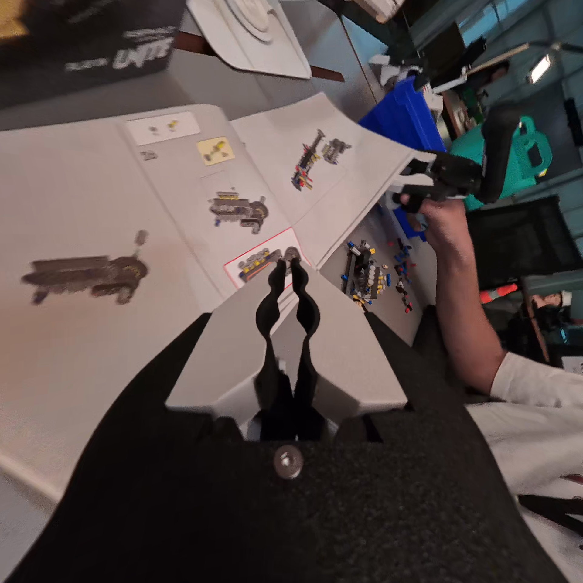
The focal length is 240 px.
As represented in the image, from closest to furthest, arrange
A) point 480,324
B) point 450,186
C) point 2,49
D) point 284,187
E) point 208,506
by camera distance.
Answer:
point 208,506 → point 2,49 → point 284,187 → point 450,186 → point 480,324

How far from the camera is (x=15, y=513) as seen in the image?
0.116 meters

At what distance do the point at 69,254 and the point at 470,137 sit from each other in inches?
64.69

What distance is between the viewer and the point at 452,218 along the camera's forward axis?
377 millimetres

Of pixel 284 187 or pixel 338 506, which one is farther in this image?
pixel 284 187

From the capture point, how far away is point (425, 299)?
55.0 centimetres

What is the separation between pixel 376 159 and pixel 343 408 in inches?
16.43

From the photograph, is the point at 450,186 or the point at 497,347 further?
the point at 497,347

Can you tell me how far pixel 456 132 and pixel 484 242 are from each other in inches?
66.30

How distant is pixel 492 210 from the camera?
4.258 ft

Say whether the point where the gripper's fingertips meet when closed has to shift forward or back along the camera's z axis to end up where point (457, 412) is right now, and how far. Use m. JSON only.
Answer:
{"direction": "back", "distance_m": 0.090}

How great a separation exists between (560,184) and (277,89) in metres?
7.369

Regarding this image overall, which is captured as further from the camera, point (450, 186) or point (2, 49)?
point (450, 186)

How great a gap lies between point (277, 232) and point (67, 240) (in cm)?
17.1

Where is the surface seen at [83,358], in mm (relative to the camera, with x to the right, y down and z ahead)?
(-122, 39, 144)

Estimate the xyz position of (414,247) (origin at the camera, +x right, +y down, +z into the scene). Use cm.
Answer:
(29.4, -10.5, 58.5)

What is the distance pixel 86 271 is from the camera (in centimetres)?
15.4

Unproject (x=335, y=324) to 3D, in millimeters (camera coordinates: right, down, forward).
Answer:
(16, 12, 91)

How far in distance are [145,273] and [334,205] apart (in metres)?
0.275

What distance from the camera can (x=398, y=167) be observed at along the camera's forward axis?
36.6cm

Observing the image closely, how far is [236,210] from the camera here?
0.237 m

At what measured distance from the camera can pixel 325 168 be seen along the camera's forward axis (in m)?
0.371

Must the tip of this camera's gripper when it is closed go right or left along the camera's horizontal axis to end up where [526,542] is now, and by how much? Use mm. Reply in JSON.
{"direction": "right", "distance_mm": 41}

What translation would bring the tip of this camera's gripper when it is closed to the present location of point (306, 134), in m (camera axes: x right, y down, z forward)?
(0.022, -0.218, 0.211)

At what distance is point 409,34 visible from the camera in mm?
4859

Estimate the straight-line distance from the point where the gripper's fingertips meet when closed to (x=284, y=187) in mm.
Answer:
186

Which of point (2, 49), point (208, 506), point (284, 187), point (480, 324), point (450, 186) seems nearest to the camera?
point (208, 506)
